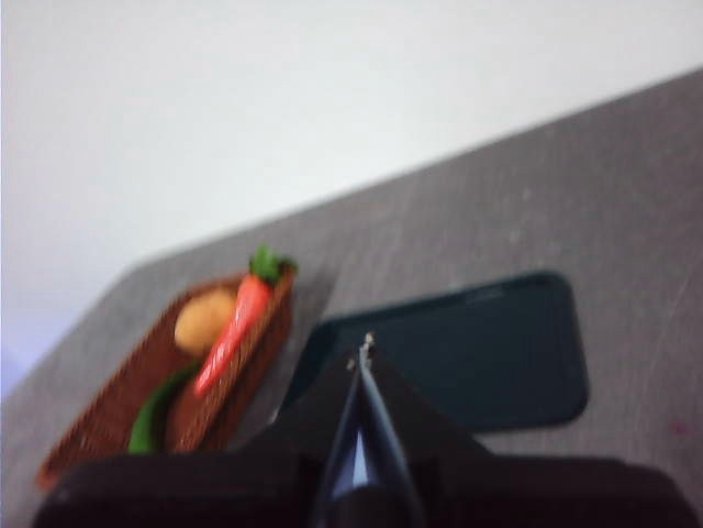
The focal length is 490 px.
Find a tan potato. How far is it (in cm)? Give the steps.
Location: (205, 314)
Endpoints: (183, 349), (221, 288)
Apparent size = √((221 − 183)² + (349 − 288)²) = 72 px
Real size ≈ 8.1 cm
Depth = focal length × real size / apparent size = 490 × 8.1 / 72 = 55.1 cm
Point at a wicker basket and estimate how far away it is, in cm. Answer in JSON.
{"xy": [201, 422], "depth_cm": 42.8}
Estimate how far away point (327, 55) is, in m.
0.708
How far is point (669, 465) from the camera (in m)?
0.288
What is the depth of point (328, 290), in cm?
60.9
